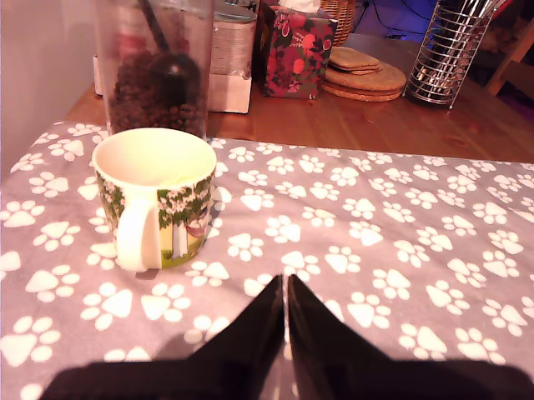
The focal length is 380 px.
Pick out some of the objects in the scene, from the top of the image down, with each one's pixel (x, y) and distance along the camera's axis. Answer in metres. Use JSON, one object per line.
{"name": "metal wire utensil holder", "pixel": [455, 30], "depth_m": 0.593}
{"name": "floral tissue box", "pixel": [293, 47], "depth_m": 0.559}
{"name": "clear plastic container", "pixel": [153, 56], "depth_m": 0.324}
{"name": "round cork trivet", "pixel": [343, 57], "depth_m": 0.668}
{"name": "round cork trivet", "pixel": [390, 77], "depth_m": 0.670}
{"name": "round cork trivet", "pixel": [345, 93], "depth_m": 0.642}
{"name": "green floral mug", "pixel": [155, 185], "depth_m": 0.315}

